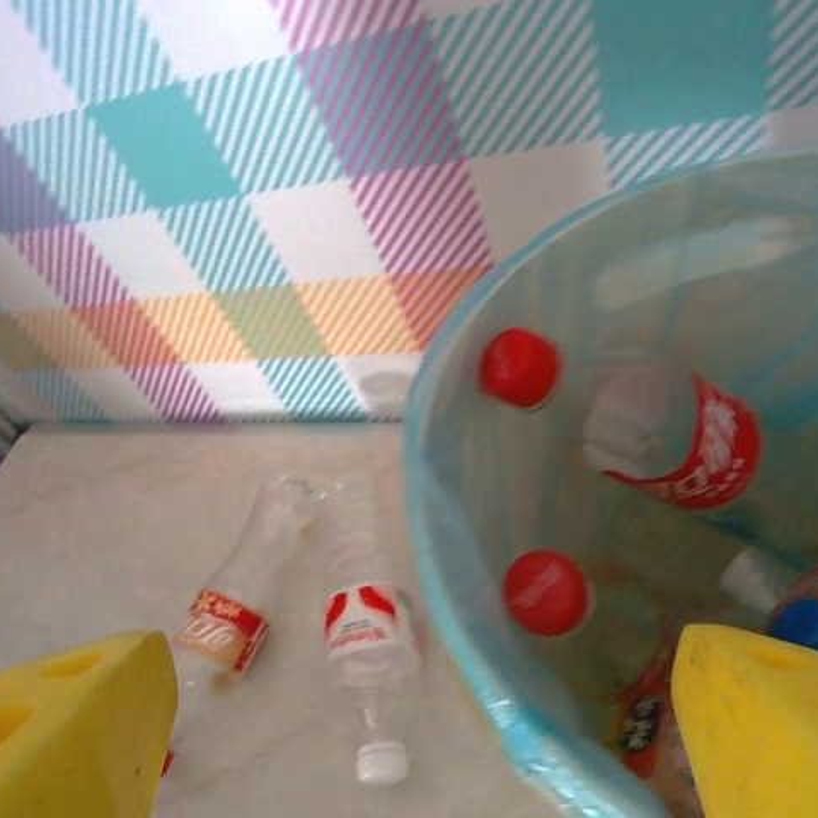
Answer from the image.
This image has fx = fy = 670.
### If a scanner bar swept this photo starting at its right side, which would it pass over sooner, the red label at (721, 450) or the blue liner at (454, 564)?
the red label

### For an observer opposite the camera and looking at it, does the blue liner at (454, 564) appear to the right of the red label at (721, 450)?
yes

